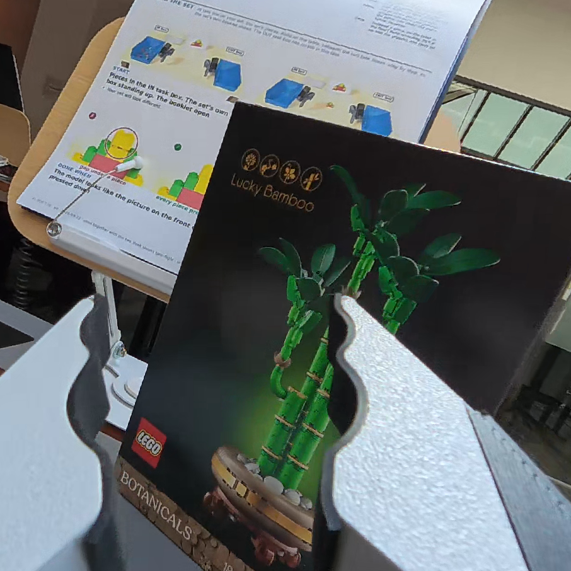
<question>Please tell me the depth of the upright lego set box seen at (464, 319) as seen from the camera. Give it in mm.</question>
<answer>Seen from the camera, the upright lego set box seen at (464, 319) lies at a depth of 230 millimeters.</answer>
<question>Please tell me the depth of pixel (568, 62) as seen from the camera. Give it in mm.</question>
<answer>Seen from the camera, pixel (568, 62) lies at a depth of 3831 millimeters.</answer>
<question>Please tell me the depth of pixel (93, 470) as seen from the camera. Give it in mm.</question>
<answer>Seen from the camera, pixel (93, 470) lies at a depth of 73 millimeters.</answer>
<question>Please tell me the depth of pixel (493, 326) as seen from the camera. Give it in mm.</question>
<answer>Seen from the camera, pixel (493, 326) lies at a depth of 225 millimeters.</answer>
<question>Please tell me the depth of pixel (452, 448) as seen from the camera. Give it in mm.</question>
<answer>Seen from the camera, pixel (452, 448) lies at a depth of 84 millimeters.</answer>
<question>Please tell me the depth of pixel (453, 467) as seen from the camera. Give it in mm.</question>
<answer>Seen from the camera, pixel (453, 467) lies at a depth of 80 millimeters.</answer>
